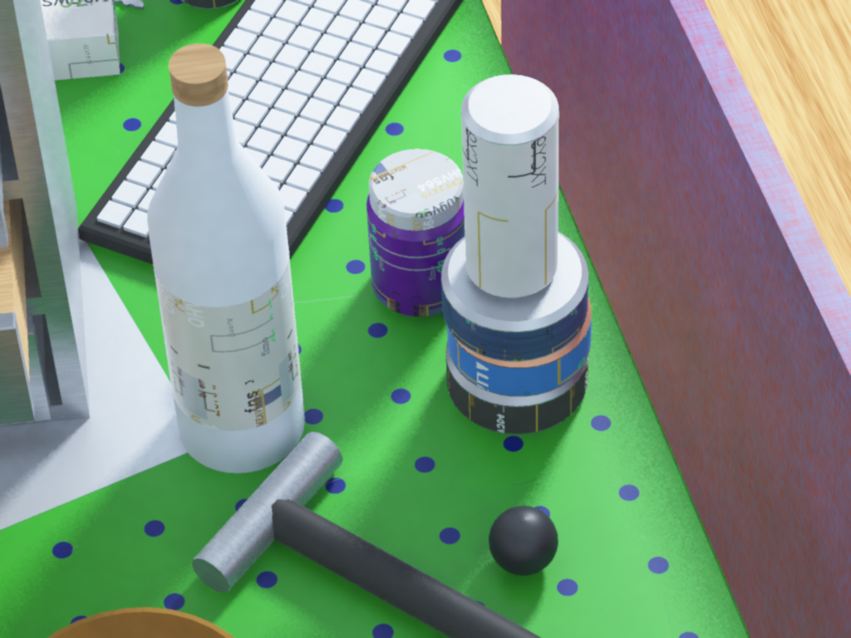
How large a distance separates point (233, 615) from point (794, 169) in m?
1.192

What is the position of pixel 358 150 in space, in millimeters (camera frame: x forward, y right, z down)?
(1928, -43, -108)

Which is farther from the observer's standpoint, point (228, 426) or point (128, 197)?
point (128, 197)

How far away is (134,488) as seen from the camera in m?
1.763

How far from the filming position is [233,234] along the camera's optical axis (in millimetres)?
1622

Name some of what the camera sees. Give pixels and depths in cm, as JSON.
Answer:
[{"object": "hammer", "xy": [336, 549], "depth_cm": 170.0}, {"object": "jar", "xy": [413, 228], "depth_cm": 177.9}]

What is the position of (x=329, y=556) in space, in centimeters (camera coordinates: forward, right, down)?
(170.2, -5.5, 13.5)

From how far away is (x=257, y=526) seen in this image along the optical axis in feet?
5.616

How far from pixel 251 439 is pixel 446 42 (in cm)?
37.9

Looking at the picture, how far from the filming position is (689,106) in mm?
1856

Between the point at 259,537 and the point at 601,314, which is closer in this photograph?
the point at 259,537

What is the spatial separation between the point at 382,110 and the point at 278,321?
297mm

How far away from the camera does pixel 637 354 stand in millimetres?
2155

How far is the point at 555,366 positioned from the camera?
1.737 meters

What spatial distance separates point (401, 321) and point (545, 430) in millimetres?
123

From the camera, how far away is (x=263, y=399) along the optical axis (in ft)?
5.657

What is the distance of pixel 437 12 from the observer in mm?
2000

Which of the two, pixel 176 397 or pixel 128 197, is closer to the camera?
pixel 176 397
